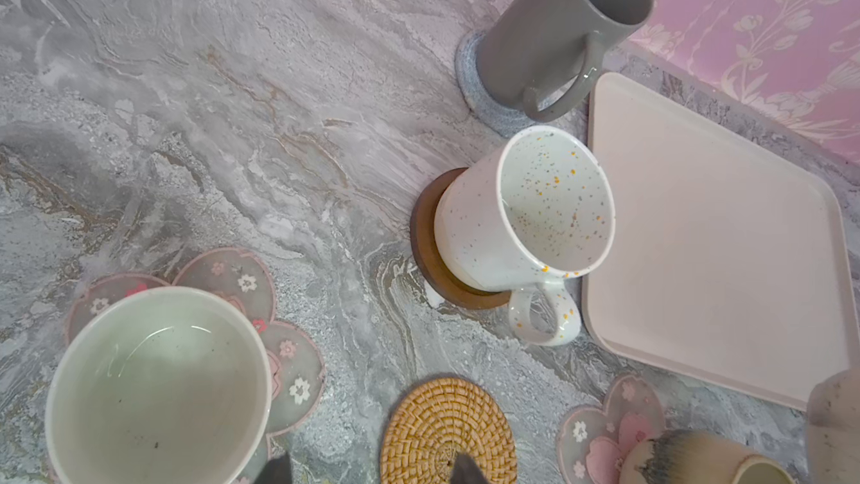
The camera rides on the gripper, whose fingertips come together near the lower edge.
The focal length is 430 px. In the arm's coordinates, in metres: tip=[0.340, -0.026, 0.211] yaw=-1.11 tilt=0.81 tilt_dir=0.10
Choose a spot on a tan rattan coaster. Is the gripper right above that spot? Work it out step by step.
Tan rattan coaster: pixel (447, 419)
Spot straight below the gripper: (259, 405)
Gap right in the picture ≈ 0.131 m
Gap up in the picture ≈ -0.013 m
Picture right, in the arm's axes = (cos(yaw), sin(yaw)) = (cos(-1.11), sin(-1.11)) = (0.445, -0.896)
Picture up, in the arm's axes = (-sin(yaw), cos(yaw)) = (0.896, 0.445)
Move = gap right · picture right + gap up · picture up = 0.131 · (0.445, -0.896) + (-0.013) · (0.896, 0.445) = (0.047, -0.123) m
New position = tip + move = (0.340, -0.026) + (0.047, -0.123) = (0.387, -0.149) m
Distance to move = √(0.047² + (-0.123)²) = 0.132 m
Lined up (within 0.02 m)? 0.132 ≥ 0.02, so no
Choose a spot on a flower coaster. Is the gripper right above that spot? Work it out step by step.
Flower coaster: pixel (601, 432)
Spot straight below the gripper: (259, 405)
Gap right in the picture ≈ 0.274 m
Gap up in the picture ≈ -0.030 m
Picture right, in the arm's axes = (cos(yaw), sin(yaw)) = (cos(-1.11), sin(-1.11)) = (0.445, -0.896)
Picture up, in the arm's axes = (-sin(yaw), cos(yaw)) = (0.896, 0.445)
Move = gap right · picture right + gap up · picture up = 0.274 · (0.445, -0.896) + (-0.030) · (0.896, 0.445) = (0.095, -0.259) m
New position = tip + move = (0.340, -0.026) + (0.095, -0.259) = (0.435, -0.285) m
Distance to move = √(0.095² + (-0.259)²) = 0.276 m
Lined up (within 0.02 m)? 0.276 ≥ 0.02, so no
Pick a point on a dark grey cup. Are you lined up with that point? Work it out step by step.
Dark grey cup: pixel (584, 4)
Spot straight below the gripper: (259, 405)
Gap right in the picture ≈ 0.184 m
Gap up in the picture ≈ 0.238 m
Picture right, in the arm's axes = (cos(yaw), sin(yaw)) = (cos(-1.11), sin(-1.11)) = (0.445, -0.896)
Picture up, in the arm's axes = (-sin(yaw), cos(yaw)) = (0.896, 0.445)
Move = gap right · picture right + gap up · picture up = 0.184 · (0.445, -0.896) + 0.238 · (0.896, 0.445) = (0.295, -0.059) m
New position = tip + move = (0.340, -0.026) + (0.295, -0.059) = (0.635, -0.085) m
Distance to move = √(0.295² + (-0.059)²) = 0.301 m
Lined up (within 0.02 m)? 0.301 ≥ 0.02, so no
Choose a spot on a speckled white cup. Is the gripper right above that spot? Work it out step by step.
Speckled white cup: pixel (524, 213)
Spot straight below the gripper: (259, 405)
Gap right in the picture ≈ 0.195 m
Gap up in the picture ≈ 0.130 m
Picture right, in the arm's axes = (cos(yaw), sin(yaw)) = (cos(-1.11), sin(-1.11)) = (0.445, -0.896)
Picture up, in the arm's axes = (-sin(yaw), cos(yaw)) = (0.896, 0.445)
Move = gap right · picture right + gap up · picture up = 0.195 · (0.445, -0.896) + 0.130 · (0.896, 0.445) = (0.203, -0.117) m
New position = tip + move = (0.340, -0.026) + (0.203, -0.117) = (0.543, -0.143) m
Distance to move = √(0.203² + (-0.117)²) = 0.234 m
Lined up (within 0.02 m)? 0.234 ≥ 0.02, so no
